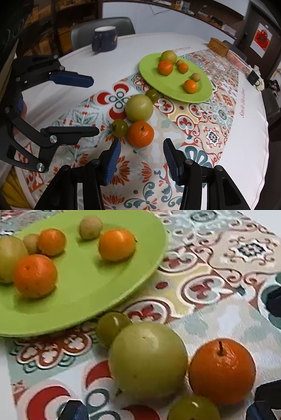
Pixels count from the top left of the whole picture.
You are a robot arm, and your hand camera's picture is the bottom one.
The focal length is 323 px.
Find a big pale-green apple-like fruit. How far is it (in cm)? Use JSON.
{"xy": [147, 361], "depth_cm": 17.8}
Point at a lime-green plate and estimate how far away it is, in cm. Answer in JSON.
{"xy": [45, 314], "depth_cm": 25.6}
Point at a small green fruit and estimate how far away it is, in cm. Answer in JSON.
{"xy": [193, 419], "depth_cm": 16.3}
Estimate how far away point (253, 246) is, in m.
0.31
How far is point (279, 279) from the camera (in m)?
0.27
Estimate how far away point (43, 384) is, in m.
0.22
